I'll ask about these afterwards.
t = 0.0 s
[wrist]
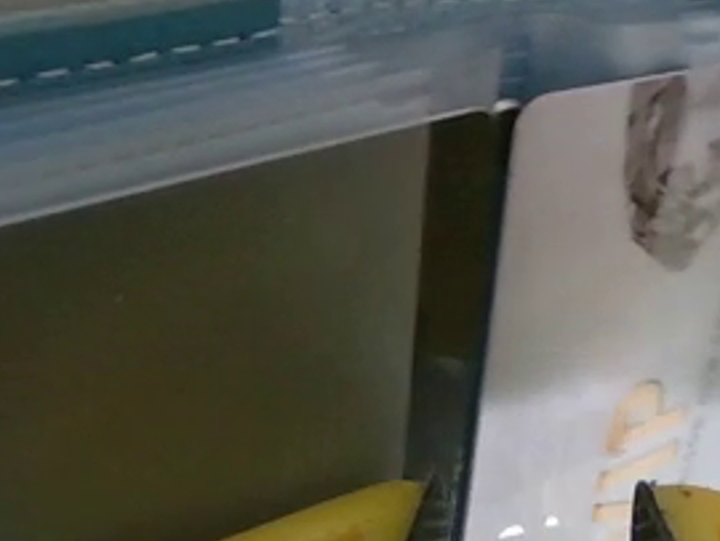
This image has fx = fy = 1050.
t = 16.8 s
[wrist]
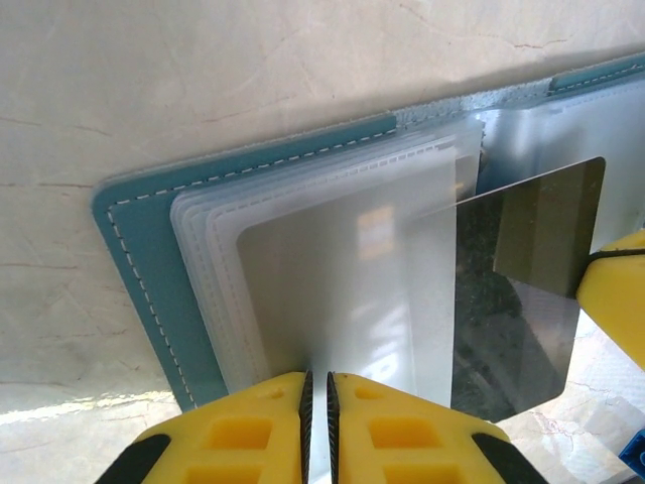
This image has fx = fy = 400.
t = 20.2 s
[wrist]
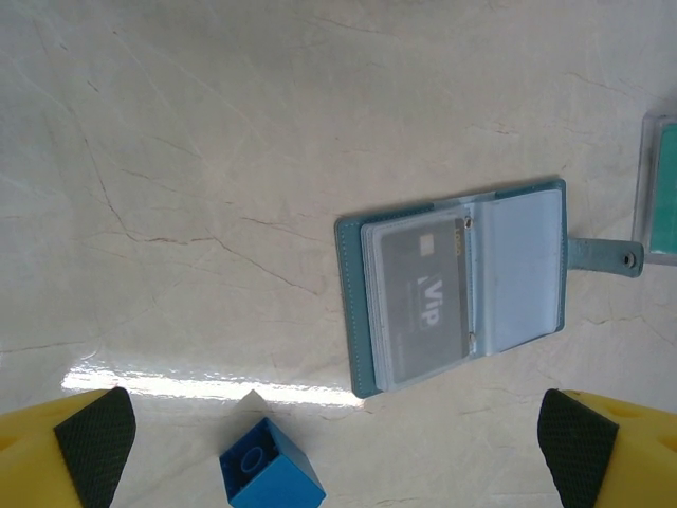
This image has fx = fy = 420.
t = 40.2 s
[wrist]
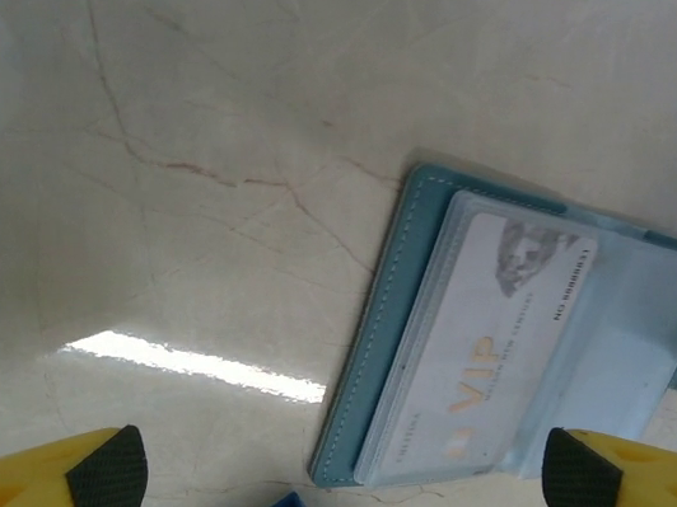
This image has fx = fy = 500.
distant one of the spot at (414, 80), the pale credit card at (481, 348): pale credit card at (481, 348)
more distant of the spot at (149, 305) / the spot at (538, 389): spot at (538, 389)
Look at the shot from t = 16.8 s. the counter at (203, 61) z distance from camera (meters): 0.063
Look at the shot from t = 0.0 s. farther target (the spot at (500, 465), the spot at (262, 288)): spot at (500, 465)
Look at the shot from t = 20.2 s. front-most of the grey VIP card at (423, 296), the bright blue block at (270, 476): bright blue block
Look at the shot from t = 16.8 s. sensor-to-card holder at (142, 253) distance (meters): 0.070
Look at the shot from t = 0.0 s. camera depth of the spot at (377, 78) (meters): 0.077
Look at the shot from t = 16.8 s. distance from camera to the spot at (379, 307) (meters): 0.090
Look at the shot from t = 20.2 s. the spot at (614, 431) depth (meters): 0.069
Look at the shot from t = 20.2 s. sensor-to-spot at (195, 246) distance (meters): 0.188
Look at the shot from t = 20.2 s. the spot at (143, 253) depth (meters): 0.180
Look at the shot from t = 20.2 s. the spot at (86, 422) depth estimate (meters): 0.076
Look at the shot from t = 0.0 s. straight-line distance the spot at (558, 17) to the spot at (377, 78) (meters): 0.021
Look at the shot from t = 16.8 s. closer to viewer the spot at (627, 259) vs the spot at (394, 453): spot at (394, 453)
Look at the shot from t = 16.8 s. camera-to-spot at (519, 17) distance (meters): 0.084
